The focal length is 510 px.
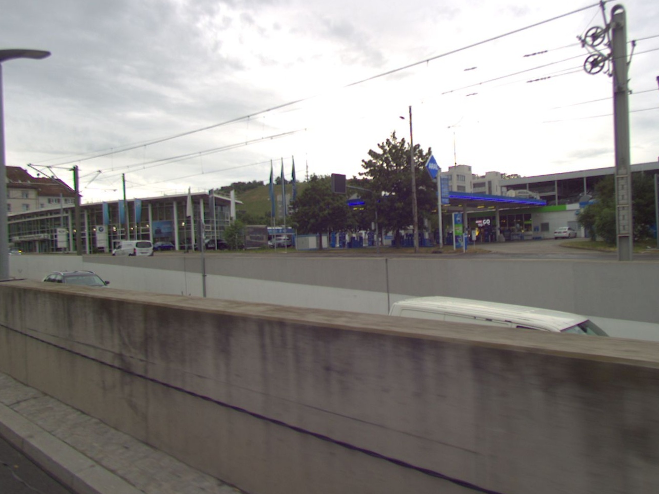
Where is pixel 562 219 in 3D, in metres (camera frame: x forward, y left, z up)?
(66.88, -31.30, 3.64)

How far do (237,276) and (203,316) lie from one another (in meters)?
2.38

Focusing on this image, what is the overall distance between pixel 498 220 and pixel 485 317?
6105cm

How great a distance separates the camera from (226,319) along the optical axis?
1881 centimetres

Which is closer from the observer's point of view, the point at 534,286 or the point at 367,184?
the point at 534,286

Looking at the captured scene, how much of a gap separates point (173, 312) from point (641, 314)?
16554 mm

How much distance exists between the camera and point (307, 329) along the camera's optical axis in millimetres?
16007

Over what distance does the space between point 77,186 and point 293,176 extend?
70.2 ft

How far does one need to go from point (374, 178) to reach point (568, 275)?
3746cm

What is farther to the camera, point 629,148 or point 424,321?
point 629,148

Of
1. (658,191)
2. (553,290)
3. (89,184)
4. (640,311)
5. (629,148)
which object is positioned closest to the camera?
(640,311)

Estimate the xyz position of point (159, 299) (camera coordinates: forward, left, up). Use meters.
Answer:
(22.39, 7.34, -2.21)

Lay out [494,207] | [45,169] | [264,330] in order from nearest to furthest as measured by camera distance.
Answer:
[264,330]
[45,169]
[494,207]

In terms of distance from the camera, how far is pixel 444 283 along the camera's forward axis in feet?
41.2

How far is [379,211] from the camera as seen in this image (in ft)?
150

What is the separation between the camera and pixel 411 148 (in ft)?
155

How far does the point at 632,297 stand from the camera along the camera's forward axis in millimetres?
9642

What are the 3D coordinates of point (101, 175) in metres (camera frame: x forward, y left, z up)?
(41.40, 18.17, 5.52)

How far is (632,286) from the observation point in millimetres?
9652

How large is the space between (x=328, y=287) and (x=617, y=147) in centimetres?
898

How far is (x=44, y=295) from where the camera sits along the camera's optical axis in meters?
4.72

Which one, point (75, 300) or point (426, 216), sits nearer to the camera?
point (75, 300)

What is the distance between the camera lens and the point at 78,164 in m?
35.0
